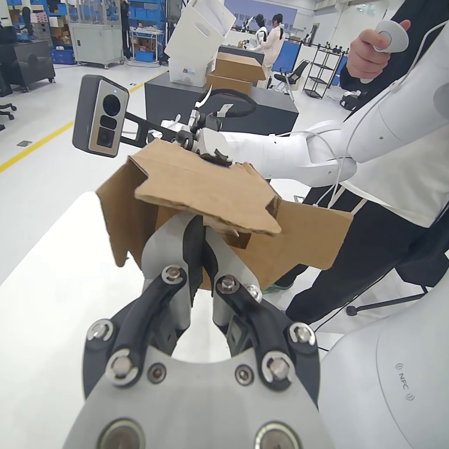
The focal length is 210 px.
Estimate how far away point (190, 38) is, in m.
0.870
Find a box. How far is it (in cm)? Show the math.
Position in the image: (235, 71)
Edge pixels: (214, 70), (265, 78)
Size in the image = √((265 − 214)² + (78 − 70)²) = 52 px
Physical size ≈ 23.7 cm
Depth = focal length × physical size ÷ size in the image = 210 × 23.7 ÷ 52 = 95.7 cm
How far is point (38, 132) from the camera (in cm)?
229.0
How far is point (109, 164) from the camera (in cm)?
203.6
